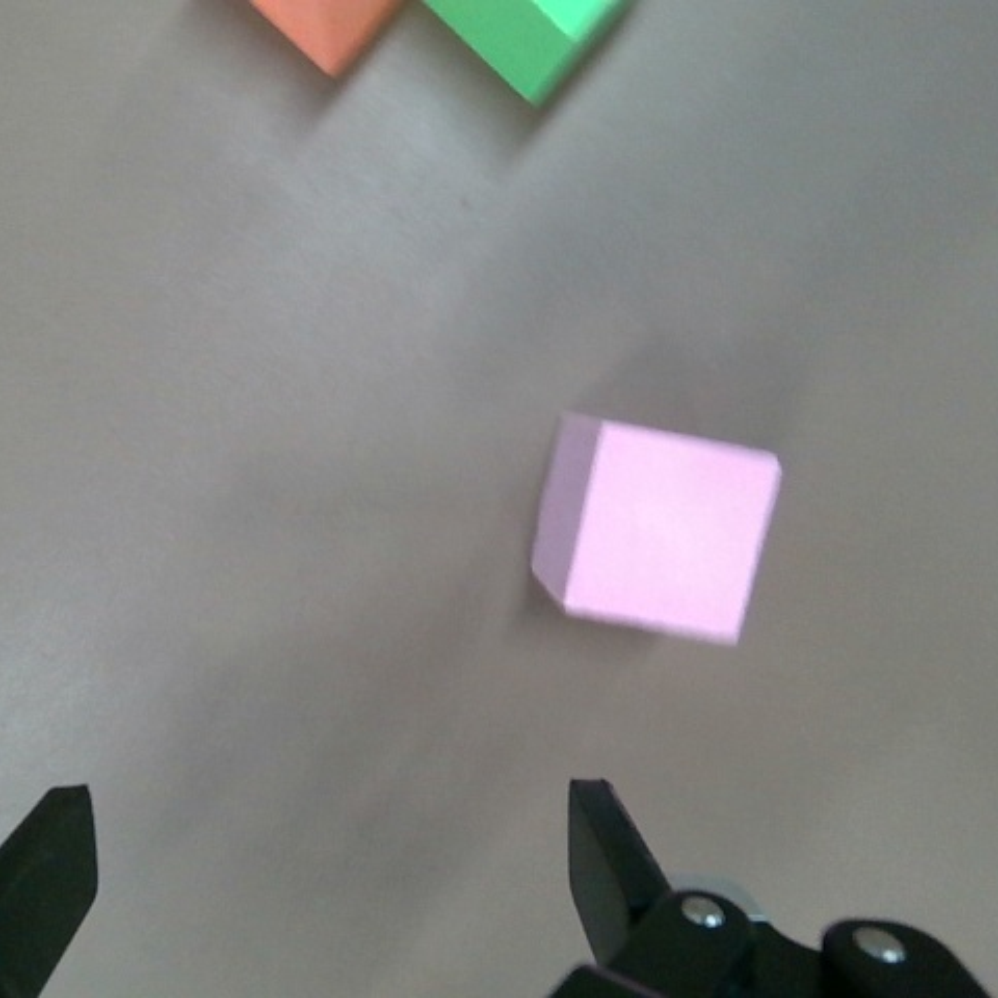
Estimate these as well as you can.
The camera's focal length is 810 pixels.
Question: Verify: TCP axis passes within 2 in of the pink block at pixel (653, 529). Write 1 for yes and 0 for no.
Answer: 0

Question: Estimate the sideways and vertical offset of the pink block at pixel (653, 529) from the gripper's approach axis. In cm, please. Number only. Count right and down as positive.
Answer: (9.8, -4.0)

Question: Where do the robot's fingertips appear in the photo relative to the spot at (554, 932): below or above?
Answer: above

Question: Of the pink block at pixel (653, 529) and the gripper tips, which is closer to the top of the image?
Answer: the pink block at pixel (653, 529)

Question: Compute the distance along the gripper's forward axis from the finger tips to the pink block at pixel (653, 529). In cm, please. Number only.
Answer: 10.0

